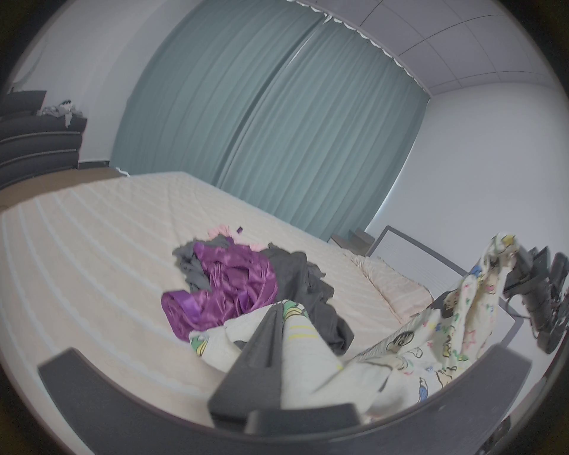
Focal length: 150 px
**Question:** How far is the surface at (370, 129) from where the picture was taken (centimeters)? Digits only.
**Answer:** 134.7

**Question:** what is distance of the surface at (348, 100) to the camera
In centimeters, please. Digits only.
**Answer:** 122.8

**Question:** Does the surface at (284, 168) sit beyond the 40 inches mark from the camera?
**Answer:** Yes

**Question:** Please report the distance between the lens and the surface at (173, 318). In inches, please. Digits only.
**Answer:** 8.3

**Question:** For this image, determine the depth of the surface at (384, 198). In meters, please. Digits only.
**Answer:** 1.655

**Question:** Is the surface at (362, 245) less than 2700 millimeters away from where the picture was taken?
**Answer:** Yes

